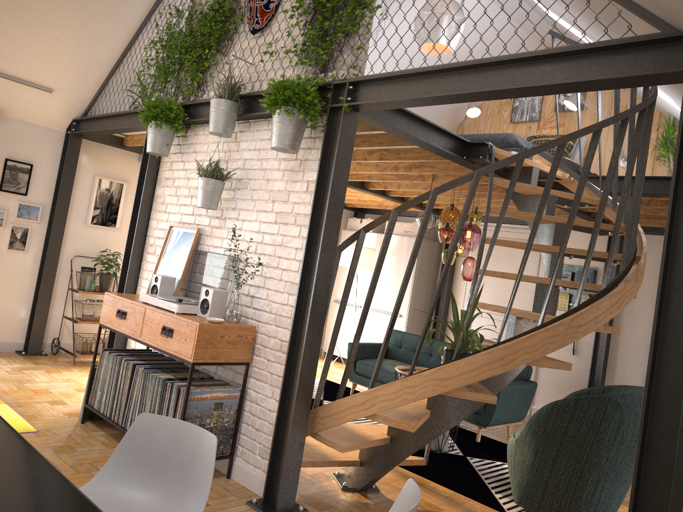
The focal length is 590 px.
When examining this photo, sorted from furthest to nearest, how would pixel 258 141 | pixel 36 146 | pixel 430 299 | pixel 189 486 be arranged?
1. pixel 430 299
2. pixel 36 146
3. pixel 258 141
4. pixel 189 486

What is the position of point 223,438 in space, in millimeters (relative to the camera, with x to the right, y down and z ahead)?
(-736, 1290, 3674)

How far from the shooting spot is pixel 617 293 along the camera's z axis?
3328 millimetres

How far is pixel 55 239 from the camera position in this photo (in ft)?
20.4

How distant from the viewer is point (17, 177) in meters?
6.05

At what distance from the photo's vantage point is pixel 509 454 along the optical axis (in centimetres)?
410

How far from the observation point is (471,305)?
10.4 ft

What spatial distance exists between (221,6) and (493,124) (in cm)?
480

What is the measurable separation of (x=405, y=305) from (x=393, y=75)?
5.34 meters

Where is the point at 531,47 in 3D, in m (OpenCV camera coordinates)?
(2.51, -2.43, 7.82)

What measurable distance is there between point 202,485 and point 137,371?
2.37 metres

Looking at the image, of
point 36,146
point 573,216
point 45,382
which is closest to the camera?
point 573,216

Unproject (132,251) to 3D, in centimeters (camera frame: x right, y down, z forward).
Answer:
(-174, 17, 491)

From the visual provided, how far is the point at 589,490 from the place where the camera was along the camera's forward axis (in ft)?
12.1

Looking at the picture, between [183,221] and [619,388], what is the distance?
11.4ft

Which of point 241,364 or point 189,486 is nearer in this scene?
point 189,486

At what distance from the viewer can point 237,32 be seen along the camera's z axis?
443 centimetres

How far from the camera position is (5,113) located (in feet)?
19.4

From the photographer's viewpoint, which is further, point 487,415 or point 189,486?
point 487,415

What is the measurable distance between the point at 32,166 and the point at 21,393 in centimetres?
250

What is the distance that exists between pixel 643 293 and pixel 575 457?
142 inches

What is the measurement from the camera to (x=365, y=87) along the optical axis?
3.41 m
